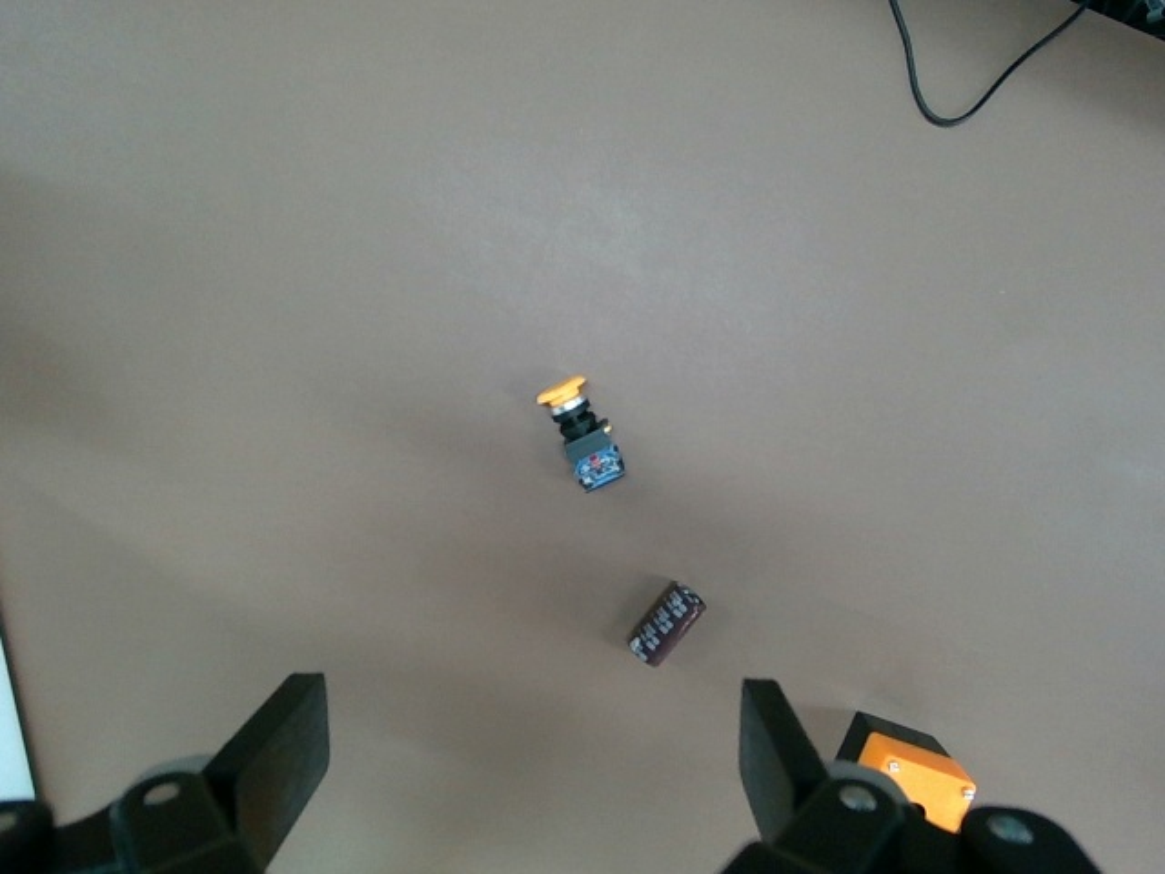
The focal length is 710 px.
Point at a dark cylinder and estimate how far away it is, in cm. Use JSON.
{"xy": [667, 621], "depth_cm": 53.2}
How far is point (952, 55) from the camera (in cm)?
49.6
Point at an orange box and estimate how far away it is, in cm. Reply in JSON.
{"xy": [905, 765], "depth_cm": 50.8}
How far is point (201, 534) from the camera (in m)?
0.55
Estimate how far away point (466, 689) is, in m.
0.57
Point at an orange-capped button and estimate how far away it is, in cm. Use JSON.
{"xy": [583, 434], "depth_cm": 51.2}
